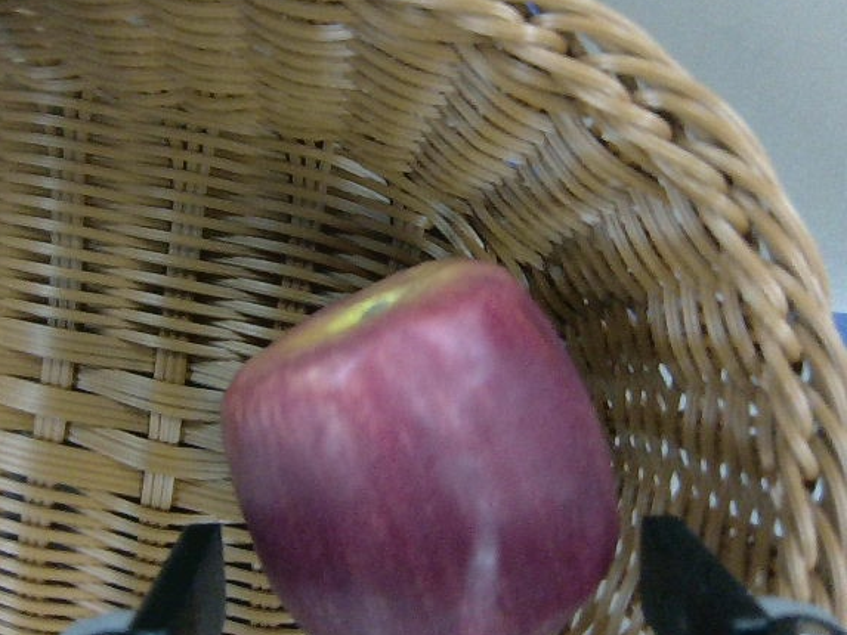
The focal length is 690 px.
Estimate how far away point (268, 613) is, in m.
0.20
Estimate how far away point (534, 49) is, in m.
0.12
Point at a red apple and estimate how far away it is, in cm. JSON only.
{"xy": [419, 454], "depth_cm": 12.3}
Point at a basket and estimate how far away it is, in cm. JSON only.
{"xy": [175, 141], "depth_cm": 18.3}
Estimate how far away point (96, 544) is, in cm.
19.9
